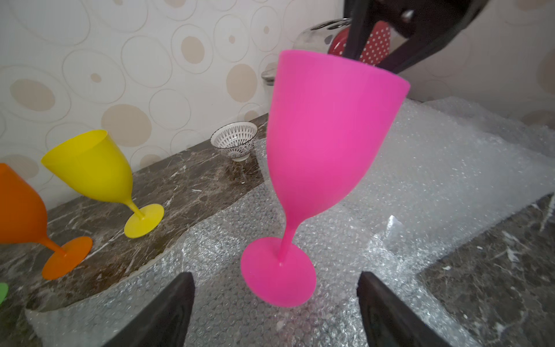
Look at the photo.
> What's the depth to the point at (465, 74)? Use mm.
Roughly 497 millimeters.
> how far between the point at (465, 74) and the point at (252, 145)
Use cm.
Roughly 57.3 centimeters.
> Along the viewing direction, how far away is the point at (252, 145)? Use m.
Roughly 0.438 meters.
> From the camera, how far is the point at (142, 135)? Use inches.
Roughly 20.8 inches.
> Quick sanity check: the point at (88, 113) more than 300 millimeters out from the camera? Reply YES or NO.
YES.
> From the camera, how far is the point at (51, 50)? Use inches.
Roughly 15.0 inches.
